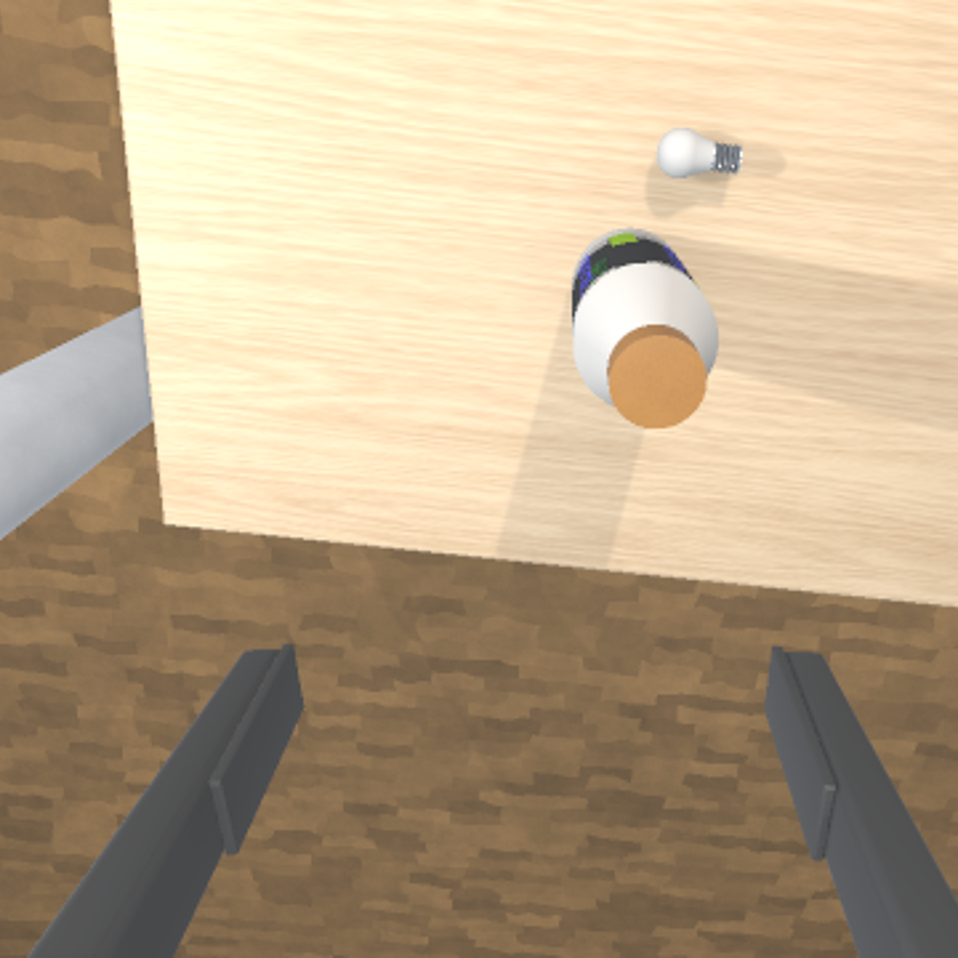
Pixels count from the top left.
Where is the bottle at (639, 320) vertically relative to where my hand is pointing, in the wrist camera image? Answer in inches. up by 0.2 inches
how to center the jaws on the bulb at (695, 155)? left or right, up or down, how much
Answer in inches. right by 2.2 inches, up by 2.0 inches
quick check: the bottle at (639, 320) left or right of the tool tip right
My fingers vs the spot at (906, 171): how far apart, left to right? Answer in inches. right by 5.9 inches
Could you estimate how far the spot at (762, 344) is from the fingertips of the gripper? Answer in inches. 12.3 inches
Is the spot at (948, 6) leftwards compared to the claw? no
